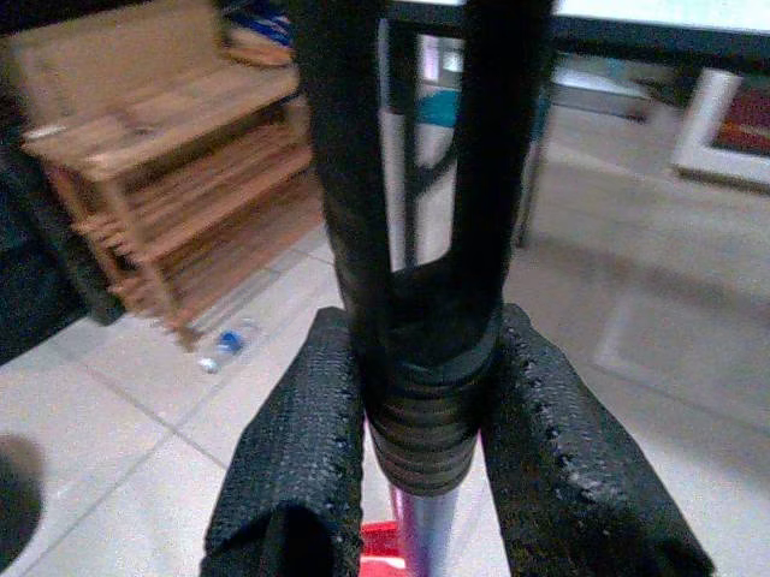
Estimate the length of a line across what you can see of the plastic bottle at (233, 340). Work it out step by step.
Real span: about 15.2 cm
Edge pixels: (202, 368), (254, 322)
Span in pixels = sqrt((254 - 202)^2 + (368 - 322)^2) = 69 px
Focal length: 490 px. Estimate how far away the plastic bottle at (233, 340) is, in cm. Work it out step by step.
Distance from the camera = focal length * real span / span in pixels = 490 * 15.2 / 69 = 107.9 cm
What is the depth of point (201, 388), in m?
0.978
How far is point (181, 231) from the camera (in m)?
0.939
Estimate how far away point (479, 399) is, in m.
0.080
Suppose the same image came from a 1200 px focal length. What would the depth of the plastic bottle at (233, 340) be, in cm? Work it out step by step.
Distance from the camera = focal length * real span / span in pixels = 1200 * 15.2 / 69 = 264.3 cm
